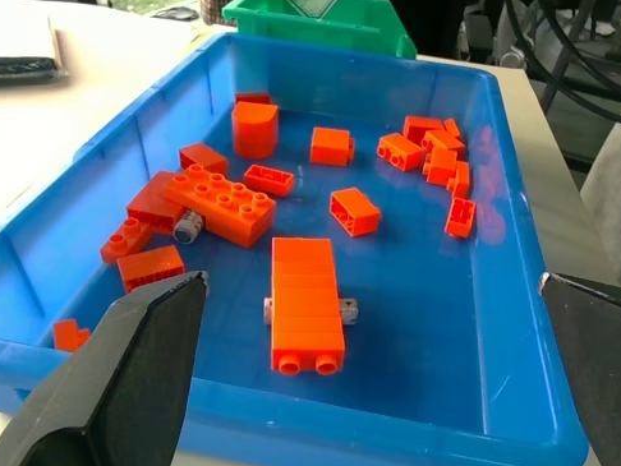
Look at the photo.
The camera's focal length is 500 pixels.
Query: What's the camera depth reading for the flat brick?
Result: roughly 22.1 centimeters
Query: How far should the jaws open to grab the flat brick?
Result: roughly 3.2 centimeters
